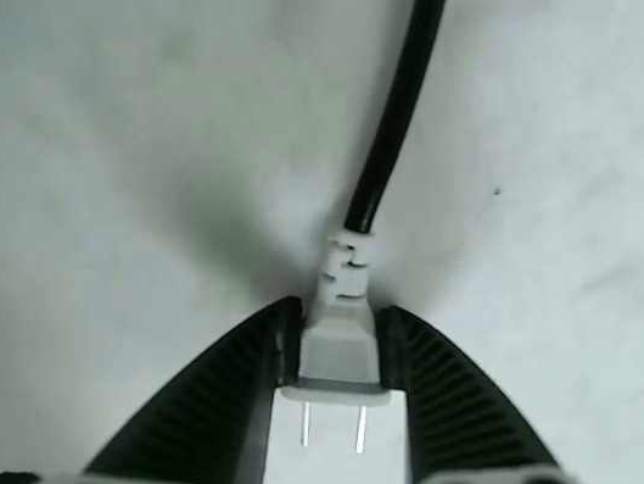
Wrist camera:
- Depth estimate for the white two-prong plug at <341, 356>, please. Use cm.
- about 12.2 cm
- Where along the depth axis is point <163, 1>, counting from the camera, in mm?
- about 101 mm
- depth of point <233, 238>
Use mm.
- about 123 mm
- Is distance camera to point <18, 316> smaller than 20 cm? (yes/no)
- yes
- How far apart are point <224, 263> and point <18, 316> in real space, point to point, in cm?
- about 5.5 cm
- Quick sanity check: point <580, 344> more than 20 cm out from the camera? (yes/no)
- no
